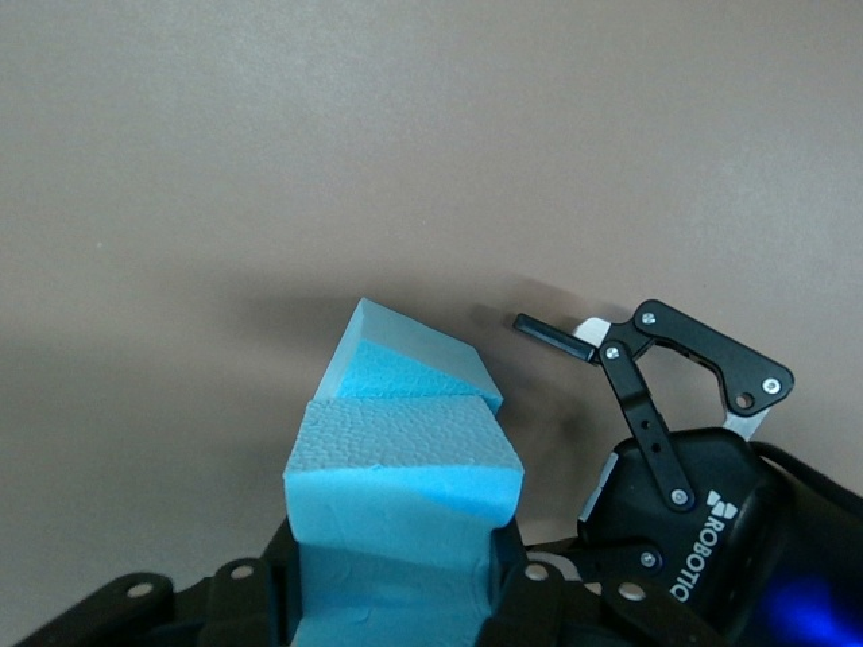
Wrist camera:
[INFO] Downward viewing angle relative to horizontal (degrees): 72
